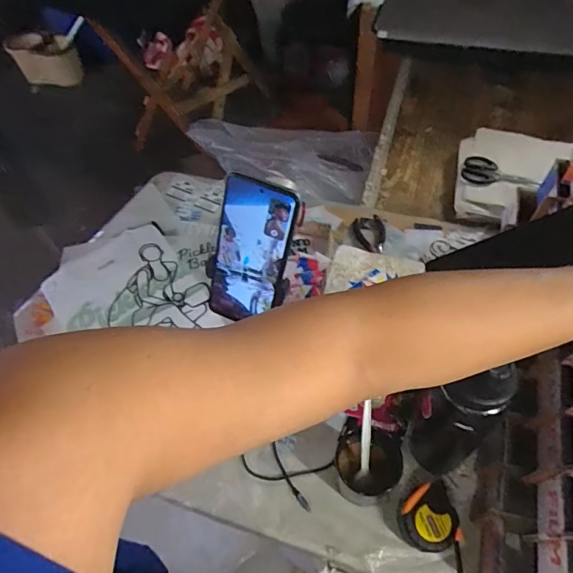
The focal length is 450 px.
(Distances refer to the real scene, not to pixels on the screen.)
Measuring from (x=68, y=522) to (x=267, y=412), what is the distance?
0.111 metres

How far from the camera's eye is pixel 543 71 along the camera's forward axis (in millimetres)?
1137

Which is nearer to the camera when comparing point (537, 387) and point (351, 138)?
point (537, 387)

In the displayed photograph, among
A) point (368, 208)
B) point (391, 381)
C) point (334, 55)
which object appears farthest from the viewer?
point (334, 55)

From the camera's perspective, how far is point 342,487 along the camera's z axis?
0.637 meters

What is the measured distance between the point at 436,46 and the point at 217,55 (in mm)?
1752

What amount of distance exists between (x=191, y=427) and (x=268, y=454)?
18.17 inches

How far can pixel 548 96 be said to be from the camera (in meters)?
1.166

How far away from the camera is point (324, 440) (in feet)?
2.170

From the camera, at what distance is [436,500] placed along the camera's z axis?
57.8 centimetres

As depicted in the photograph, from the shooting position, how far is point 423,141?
1069 mm

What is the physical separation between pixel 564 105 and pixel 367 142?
0.514 meters

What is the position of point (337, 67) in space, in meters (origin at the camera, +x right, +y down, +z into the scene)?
(0.286, -1.232, 2.541)

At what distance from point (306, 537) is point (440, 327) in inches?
16.19

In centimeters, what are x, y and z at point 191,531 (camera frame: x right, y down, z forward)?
(-16.9, 43.5, 80.1)

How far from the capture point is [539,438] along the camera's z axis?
0.538 metres

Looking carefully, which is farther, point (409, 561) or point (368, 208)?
point (368, 208)

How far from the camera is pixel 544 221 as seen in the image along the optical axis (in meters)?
0.559

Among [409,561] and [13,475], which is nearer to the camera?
[13,475]

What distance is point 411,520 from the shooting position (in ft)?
1.849

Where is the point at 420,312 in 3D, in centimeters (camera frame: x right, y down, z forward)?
(9.5, 1.8, 32.0)

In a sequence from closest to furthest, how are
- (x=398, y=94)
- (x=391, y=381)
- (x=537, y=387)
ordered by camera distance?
(x=391, y=381)
(x=537, y=387)
(x=398, y=94)

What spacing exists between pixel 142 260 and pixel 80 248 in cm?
13.4
